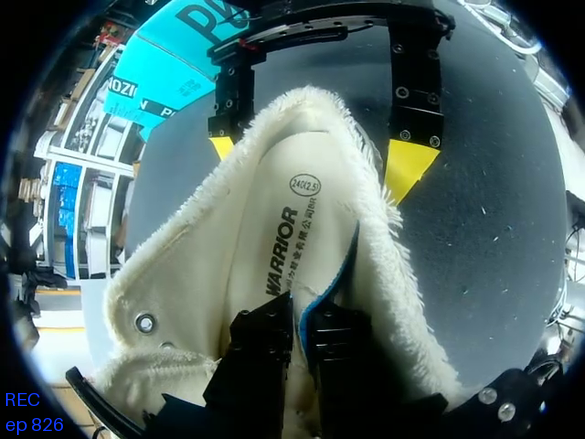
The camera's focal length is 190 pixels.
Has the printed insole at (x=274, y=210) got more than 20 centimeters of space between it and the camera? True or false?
false
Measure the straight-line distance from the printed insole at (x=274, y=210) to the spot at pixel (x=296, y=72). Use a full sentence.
The distance from the printed insole at (x=274, y=210) to the spot at pixel (x=296, y=72) is 14.0 centimeters.
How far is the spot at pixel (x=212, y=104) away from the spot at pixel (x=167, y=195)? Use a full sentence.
Between the spot at pixel (x=212, y=104) and the spot at pixel (x=167, y=195), the distance is 13.2 centimeters.
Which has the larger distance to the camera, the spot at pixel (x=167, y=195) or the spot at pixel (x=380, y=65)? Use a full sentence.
Of the spot at pixel (x=167, y=195) and the spot at pixel (x=380, y=65), the one farther from the camera is the spot at pixel (x=167, y=195).
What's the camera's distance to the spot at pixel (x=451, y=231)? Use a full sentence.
As far as I can tell, the spot at pixel (x=451, y=231) is 8.3 centimeters from the camera.
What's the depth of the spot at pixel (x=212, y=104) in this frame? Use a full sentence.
The spot at pixel (x=212, y=104) lies at roughly 19.8 centimeters from the camera.
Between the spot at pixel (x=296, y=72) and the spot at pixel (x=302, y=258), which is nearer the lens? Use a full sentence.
Of the two, the spot at pixel (x=302, y=258) and the spot at pixel (x=296, y=72), the one nearest the camera is the spot at pixel (x=302, y=258).
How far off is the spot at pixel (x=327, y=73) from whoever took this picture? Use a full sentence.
Along the camera's viewing axis, the spot at pixel (x=327, y=73) is 12.8 centimeters out.
